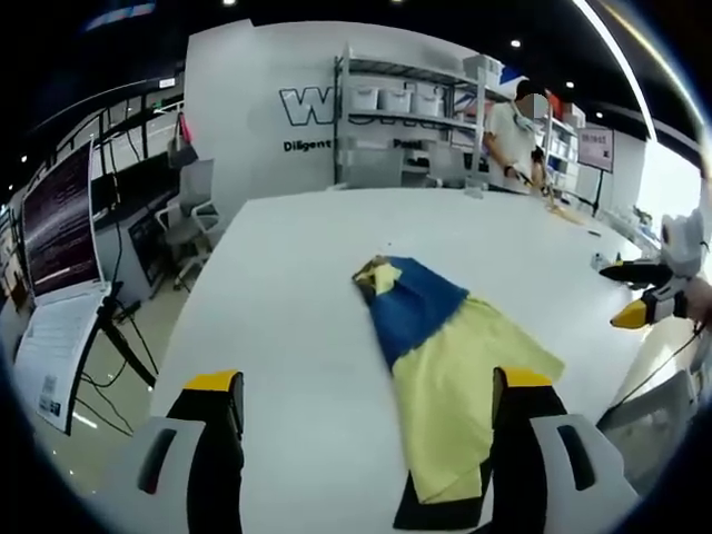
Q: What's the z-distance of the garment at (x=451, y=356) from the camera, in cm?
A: 30.1 centimeters.
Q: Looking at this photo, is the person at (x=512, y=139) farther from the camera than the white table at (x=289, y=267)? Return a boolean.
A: True
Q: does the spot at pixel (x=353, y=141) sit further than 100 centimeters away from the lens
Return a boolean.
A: True
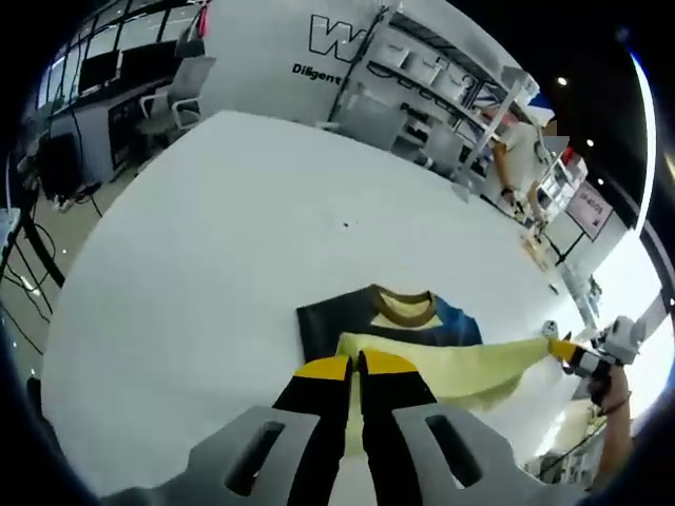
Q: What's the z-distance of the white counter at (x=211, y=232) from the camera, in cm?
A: 30.6 centimeters.
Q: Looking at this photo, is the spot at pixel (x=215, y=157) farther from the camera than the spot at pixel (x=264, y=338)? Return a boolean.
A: True
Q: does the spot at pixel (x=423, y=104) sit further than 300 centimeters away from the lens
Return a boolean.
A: False
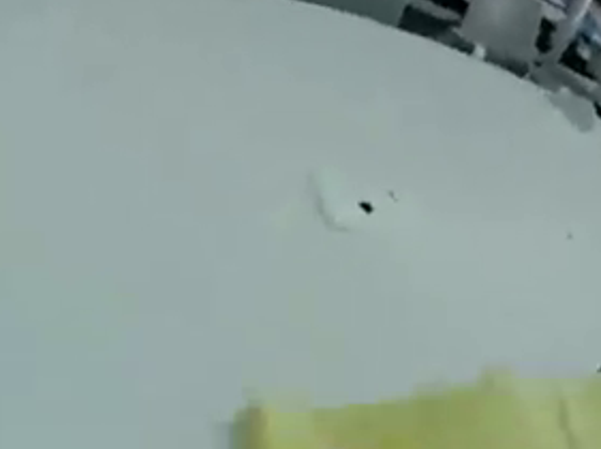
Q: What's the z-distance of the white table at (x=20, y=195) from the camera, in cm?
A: 21.4 centimeters.
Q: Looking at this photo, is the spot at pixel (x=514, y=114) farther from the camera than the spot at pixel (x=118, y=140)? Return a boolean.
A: True
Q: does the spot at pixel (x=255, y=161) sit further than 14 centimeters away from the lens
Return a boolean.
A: True
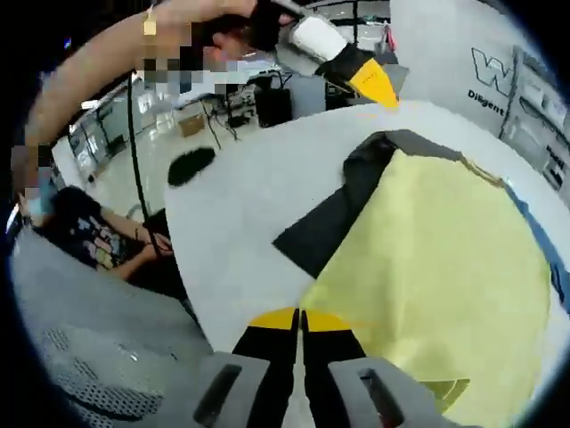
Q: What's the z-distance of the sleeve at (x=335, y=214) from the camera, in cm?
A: 18.9 centimeters.
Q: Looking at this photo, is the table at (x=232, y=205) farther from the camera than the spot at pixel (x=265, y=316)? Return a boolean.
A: True
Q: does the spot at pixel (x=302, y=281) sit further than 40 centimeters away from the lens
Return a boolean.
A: False
